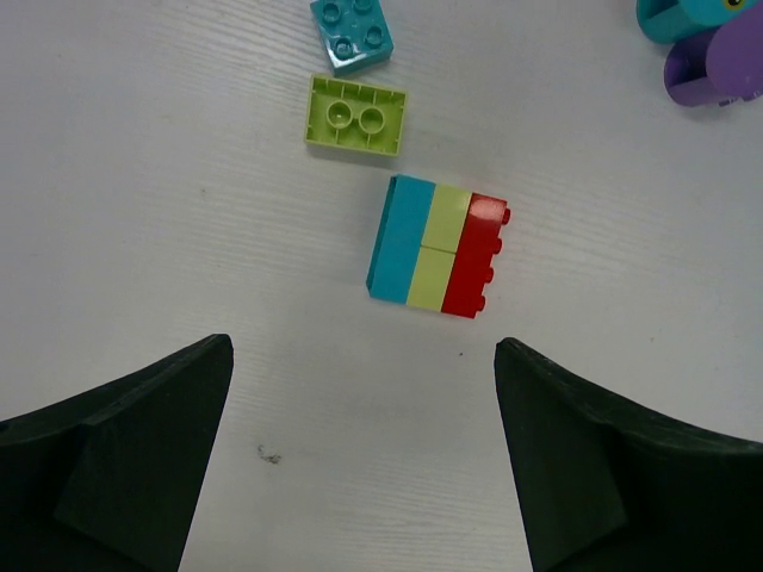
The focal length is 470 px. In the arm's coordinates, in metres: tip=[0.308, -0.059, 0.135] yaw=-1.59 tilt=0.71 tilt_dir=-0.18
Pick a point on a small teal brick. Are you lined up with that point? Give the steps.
Small teal brick: pixel (409, 196)
Spot straight below the gripper: (340, 285)
Gap right in the image ≈ 0.033 m
Gap up in the image ≈ 0.049 m
Image right, in the arm's axes = (cos(yaw), sin(yaw)) = (cos(-1.59), sin(-1.59)) = (-0.019, -1.000)
Image up, in the arm's axes = (-sin(yaw), cos(yaw)) = (1.000, -0.019)
Move = gap right * image right + gap up * image up = 0.033 * (-0.019, -1.000) + 0.049 * (1.000, -0.019) = (0.048, -0.034) m
Target = tip + move = (0.308, -0.059) + (0.048, -0.034) = (0.356, -0.093) m
Length of the move = sqrt(0.048^2 + (-0.034)^2) = 0.059 m
Lined up (within 0.02 m)? 0.059 >= 0.02, so no
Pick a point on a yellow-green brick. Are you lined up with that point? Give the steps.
Yellow-green brick: pixel (435, 262)
Spot straight below the gripper: (340, 285)
Gap right in the image ≈ 0.047 m
Gap up in the image ≈ 0.016 m
Image right, in the arm's axes = (cos(yaw), sin(yaw)) = (cos(-1.59), sin(-1.59)) = (-0.019, -1.000)
Image up, in the arm's axes = (-sin(yaw), cos(yaw)) = (1.000, -0.019)
Move = gap right * image right + gap up * image up = 0.047 * (-0.019, -1.000) + 0.016 * (1.000, -0.019) = (0.015, -0.047) m
Target = tip + move = (0.308, -0.059) + (0.015, -0.047) = (0.323, -0.106) m
Length of the move = sqrt(0.015^2 + (-0.047)^2) = 0.049 m
Lined up (within 0.02 m)? 0.049 >= 0.02, so no
